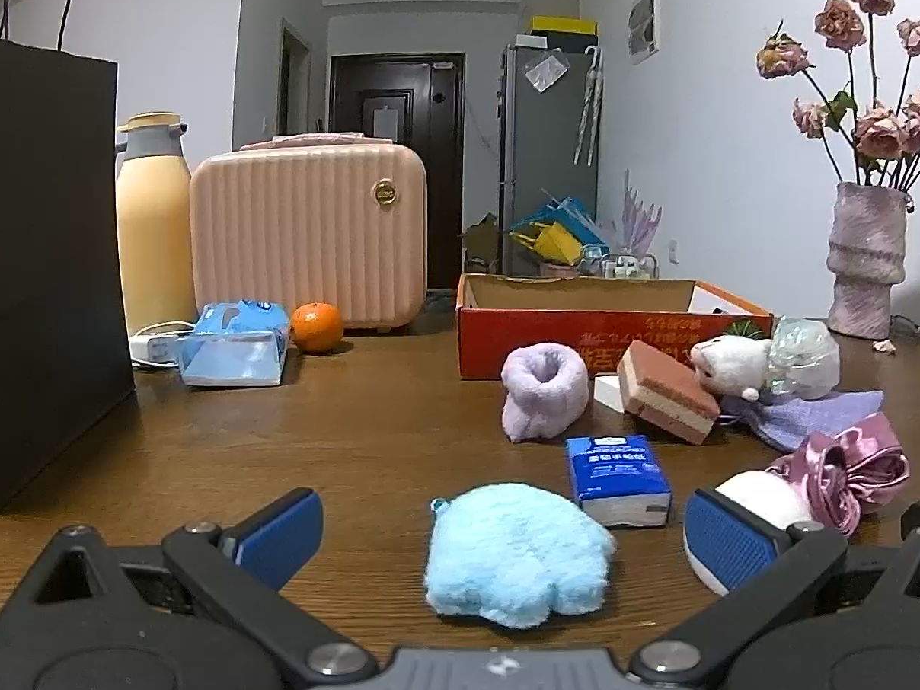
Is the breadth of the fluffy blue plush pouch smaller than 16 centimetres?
Yes
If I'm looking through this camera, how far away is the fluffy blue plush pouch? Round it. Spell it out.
Twenty-four centimetres
